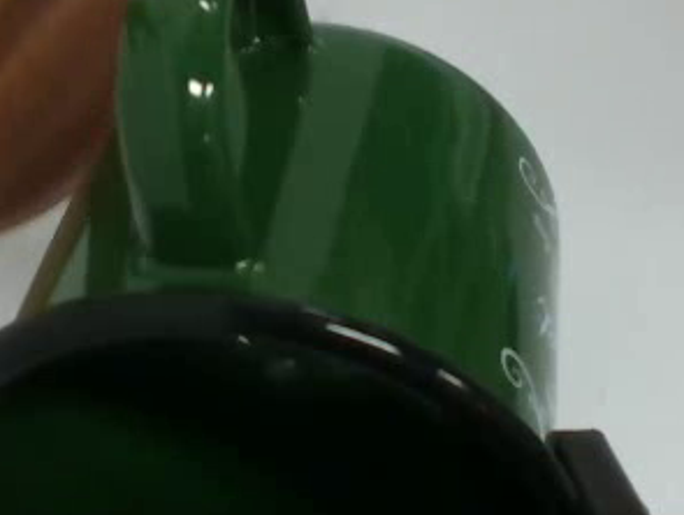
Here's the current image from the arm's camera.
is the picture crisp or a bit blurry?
a bit blurry
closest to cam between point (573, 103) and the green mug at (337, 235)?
The green mug at (337, 235) is nearer.
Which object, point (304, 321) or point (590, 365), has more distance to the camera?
Point (590, 365) is the more distant one.
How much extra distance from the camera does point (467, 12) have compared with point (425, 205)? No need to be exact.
0.17 meters.
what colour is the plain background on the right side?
light grey
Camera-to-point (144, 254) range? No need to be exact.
It's 0.16 meters away.
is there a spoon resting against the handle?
no
